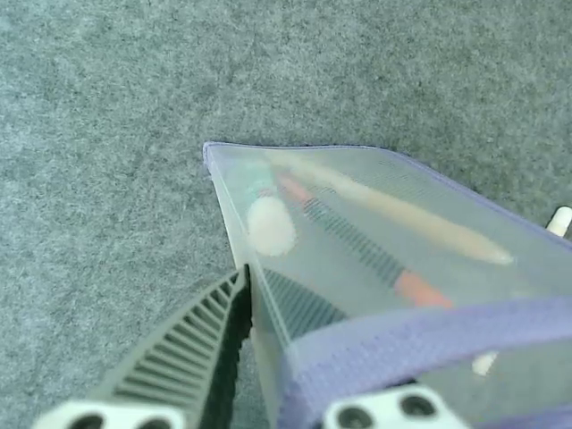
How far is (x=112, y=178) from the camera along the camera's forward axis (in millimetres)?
222

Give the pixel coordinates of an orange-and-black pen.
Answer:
[357,249]

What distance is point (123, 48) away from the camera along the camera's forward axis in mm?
219

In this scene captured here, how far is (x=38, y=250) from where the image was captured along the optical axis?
0.712ft

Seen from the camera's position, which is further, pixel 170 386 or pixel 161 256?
pixel 161 256

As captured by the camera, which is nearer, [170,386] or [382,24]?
[170,386]

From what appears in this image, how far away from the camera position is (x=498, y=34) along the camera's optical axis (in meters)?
0.258

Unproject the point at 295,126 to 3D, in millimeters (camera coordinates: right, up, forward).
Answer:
(7, 51, 239)

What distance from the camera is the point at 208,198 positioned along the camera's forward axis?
0.232 m

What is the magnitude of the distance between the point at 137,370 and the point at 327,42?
20.9cm

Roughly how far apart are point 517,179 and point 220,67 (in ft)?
0.666

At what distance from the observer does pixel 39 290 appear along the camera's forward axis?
0.716ft

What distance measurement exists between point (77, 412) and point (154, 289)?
0.535 feet

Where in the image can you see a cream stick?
(394, 213)

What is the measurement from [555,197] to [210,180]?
23.0cm

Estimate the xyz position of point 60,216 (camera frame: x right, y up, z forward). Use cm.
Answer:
(-12.0, -0.2, 21.8)

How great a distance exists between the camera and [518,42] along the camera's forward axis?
0.856ft

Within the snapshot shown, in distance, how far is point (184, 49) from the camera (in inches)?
8.82

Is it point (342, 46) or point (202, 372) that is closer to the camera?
point (202, 372)
